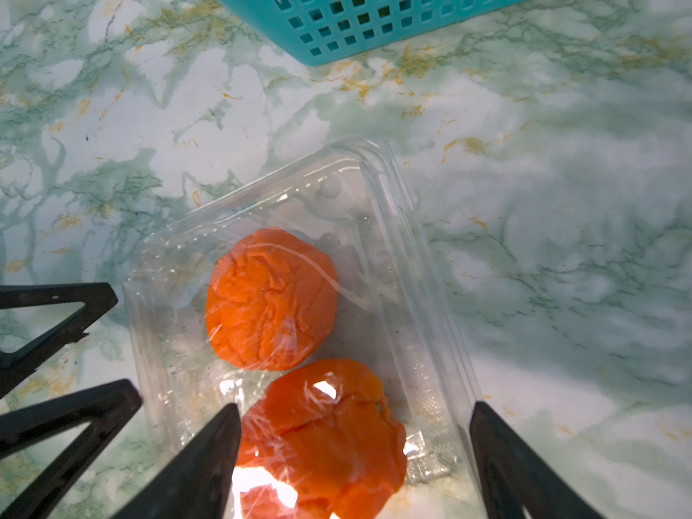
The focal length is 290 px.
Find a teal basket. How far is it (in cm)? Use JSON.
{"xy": [321, 31], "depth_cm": 15.9}
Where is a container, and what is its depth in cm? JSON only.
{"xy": [335, 199], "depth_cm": 18.4}
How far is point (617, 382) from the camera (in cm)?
14.0
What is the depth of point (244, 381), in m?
0.188
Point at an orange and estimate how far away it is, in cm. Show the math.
Location: (272, 293)
Endpoints: (207, 294), (336, 304)
Size in the image = √((336 - 207)² + (304 - 294)²) = 129 px
True size ≈ 6.5 cm
Distance from the camera = focal length · true size / size in the image = 290 · 6.5 / 129 = 14.6 cm
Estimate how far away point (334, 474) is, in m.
0.114
